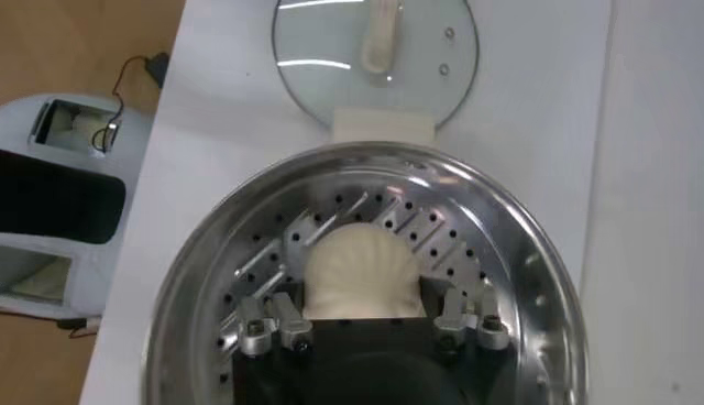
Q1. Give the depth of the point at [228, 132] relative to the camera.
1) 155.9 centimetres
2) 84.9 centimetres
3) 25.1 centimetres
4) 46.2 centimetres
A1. 4

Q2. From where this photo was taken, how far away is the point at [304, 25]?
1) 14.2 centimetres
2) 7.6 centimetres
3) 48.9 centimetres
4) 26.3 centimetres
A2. 3

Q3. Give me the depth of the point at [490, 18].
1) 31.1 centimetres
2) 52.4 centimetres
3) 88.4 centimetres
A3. 2

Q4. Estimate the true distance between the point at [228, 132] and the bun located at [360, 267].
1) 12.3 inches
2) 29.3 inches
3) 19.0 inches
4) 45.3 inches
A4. 1

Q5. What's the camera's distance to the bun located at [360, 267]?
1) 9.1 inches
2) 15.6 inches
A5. 1

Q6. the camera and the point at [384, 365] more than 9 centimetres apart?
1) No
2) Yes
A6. 2

